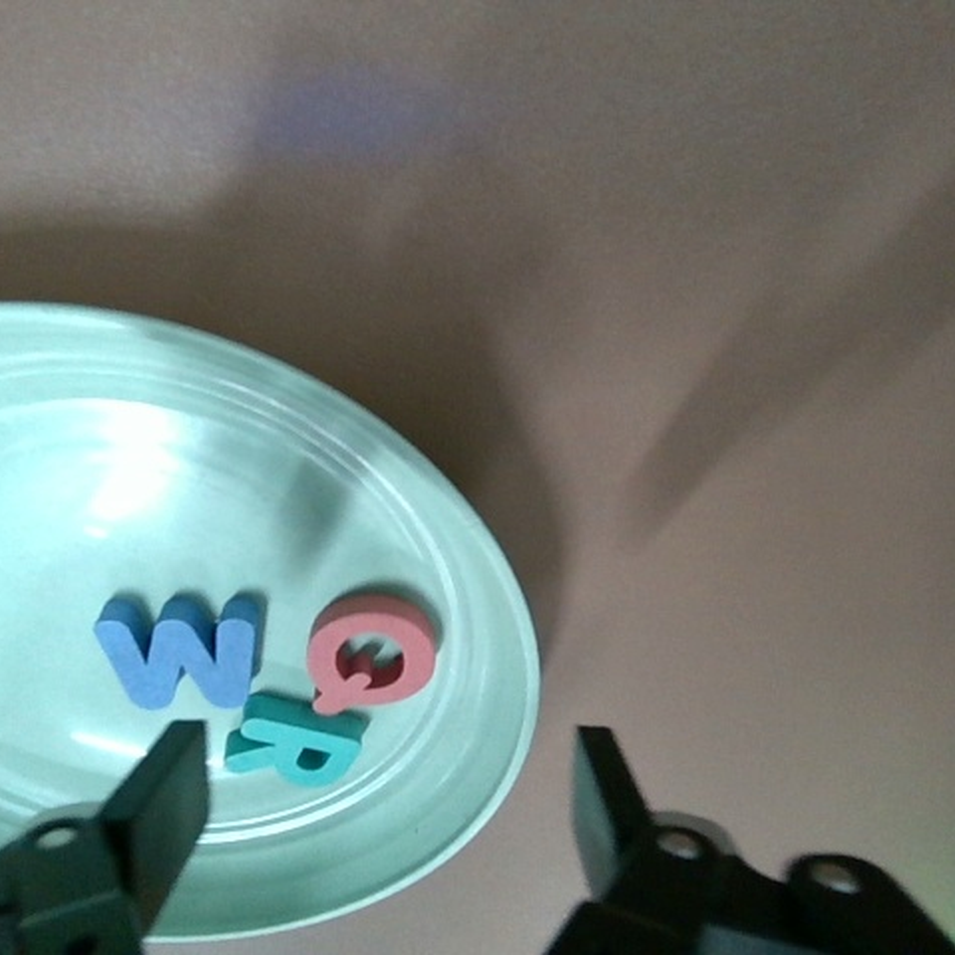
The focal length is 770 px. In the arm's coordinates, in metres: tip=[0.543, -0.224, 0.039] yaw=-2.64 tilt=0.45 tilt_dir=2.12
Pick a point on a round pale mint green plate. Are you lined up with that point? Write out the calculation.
Round pale mint green plate: at (10, 466)
Going straight down, the gripper lands at: (395, 659)
Offset right in the picture ≈ -0.082 m
Offset up in the picture ≈ 0.055 m
Picture right, in the arm's axes = (cos(yaw), sin(yaw)) = (cos(-2.64), sin(-2.64)) = (-0.877, -0.481)
Picture up, in the arm's axes = (-sin(yaw), cos(yaw)) = (0.481, -0.877)
Move = offset right × picture right + offset up × picture up = -0.082 × (-0.877, -0.481) + 0.055 × (0.481, -0.877) = (0.098, -0.009) m
Goal = tip + move = (0.543, -0.224) + (0.098, -0.009) = (0.641, -0.233) m
Distance to move = √(0.098² + (-0.009)²) = 0.098 m
Lined up (within 0.02 m)? 0.098 ≥ 0.02, so no
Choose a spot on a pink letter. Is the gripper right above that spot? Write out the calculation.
Pink letter: at (347, 677)
Going straight down, the gripper lands at: (395, 659)
Offset right in the picture ≈ -0.013 m
Offset up in the picture ≈ -0.007 m
Picture right, in the arm's axes = (cos(yaw), sin(yaw)) = (cos(-2.64), sin(-2.64)) = (-0.877, -0.481)
Picture up, in the arm's axes = (-sin(yaw), cos(yaw)) = (0.481, -0.877)
Move = offset right × picture right + offset up × picture up = -0.013 × (-0.877, -0.481) + (-0.007) × (0.481, -0.877) = (0.008, 0.012) m
Goal = tip + move = (0.543, -0.224) + (0.008, 0.012) = (0.551, -0.212) m
Distance to move = √(0.008² + 0.012²) = 0.014 m
Lined up (within 0.02 m)? 0.014 < 0.02, so yes
